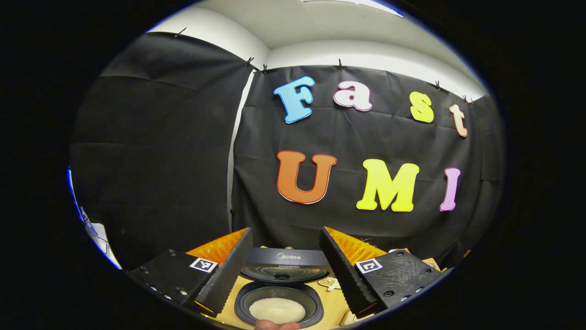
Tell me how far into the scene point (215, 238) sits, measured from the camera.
About 0.736 meters
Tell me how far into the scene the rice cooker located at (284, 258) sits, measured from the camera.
About 0.179 meters
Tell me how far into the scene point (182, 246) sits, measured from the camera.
About 0.538 meters
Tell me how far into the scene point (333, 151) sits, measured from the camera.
About 0.732 meters
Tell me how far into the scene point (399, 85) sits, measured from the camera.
About 0.608 meters
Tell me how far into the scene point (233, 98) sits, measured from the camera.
About 0.774 meters
